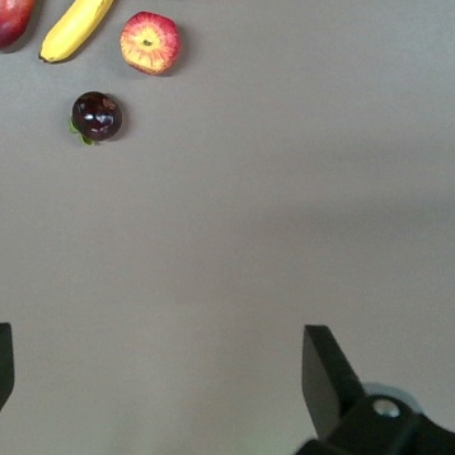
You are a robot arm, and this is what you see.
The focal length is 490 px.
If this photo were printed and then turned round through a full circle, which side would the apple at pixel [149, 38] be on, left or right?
Left.

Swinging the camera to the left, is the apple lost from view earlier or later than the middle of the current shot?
Later.

